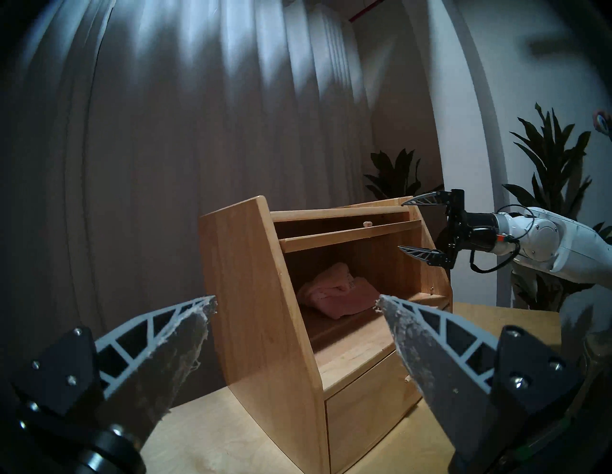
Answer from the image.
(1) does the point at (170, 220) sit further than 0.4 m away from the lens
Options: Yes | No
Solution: Yes
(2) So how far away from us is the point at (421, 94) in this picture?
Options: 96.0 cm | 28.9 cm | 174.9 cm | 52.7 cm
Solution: 174.9 cm
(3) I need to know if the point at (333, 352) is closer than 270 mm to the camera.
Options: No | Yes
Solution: No
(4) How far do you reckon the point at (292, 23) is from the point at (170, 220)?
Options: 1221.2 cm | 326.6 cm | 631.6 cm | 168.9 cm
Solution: 168.9 cm
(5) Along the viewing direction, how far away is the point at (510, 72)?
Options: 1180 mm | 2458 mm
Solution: 1180 mm
